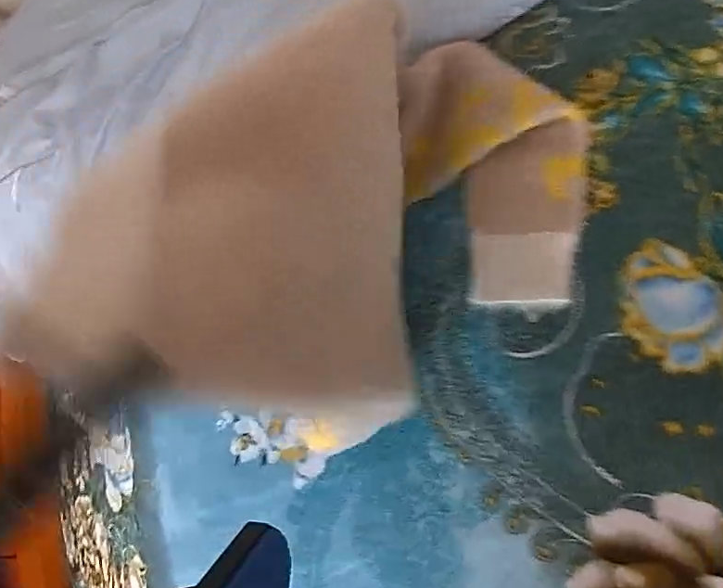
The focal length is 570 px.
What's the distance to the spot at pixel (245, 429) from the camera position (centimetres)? Maybe 60.6 cm.
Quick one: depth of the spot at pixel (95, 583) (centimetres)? Around 88.8 cm.
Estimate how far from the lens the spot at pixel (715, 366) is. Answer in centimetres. I'd say 29.1 cm.
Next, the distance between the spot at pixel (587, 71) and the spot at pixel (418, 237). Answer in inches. Best guess: 7.5 in.
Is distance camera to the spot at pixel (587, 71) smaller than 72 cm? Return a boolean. True
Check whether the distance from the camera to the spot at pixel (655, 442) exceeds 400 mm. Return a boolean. False
